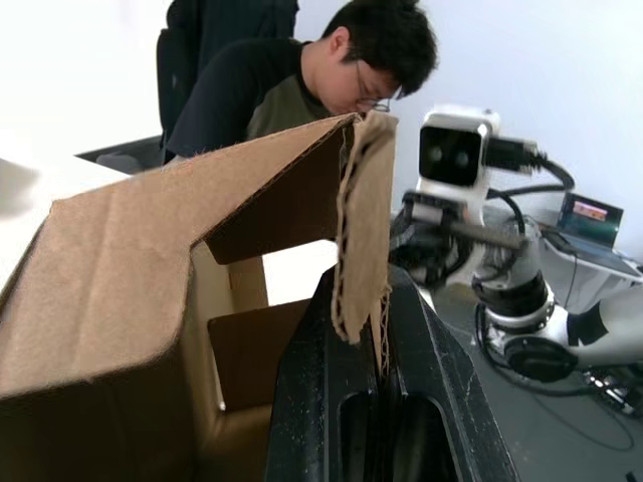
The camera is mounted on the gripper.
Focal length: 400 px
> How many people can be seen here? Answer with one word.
One
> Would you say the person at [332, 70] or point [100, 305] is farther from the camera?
The person at [332, 70]
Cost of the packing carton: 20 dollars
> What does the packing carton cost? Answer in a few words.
20 dollars
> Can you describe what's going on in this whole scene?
A black gripper in the foreground is holding the flap of an open cardboard box. Behind it, a person with dark hair and glasses is looking down, and a white and black robot arm is on the right. A laptop sits on a surface in the background.
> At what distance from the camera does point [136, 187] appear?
Approx. 7.8 cm
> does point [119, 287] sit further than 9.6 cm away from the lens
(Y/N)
N
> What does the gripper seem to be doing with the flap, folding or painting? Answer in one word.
Folding
